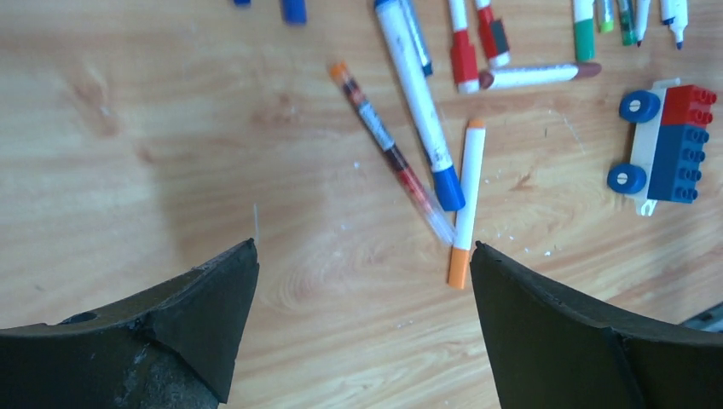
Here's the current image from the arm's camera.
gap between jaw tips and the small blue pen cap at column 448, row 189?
Distance from the claw tips to the small blue pen cap at column 448, row 189 is estimated at 0.118 m.

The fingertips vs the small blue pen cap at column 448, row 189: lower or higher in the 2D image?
In the 2D image, the fingertips appear lower than the small blue pen cap at column 448, row 189.

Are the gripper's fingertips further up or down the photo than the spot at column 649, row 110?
The gripper's fingertips are further down in the photo.

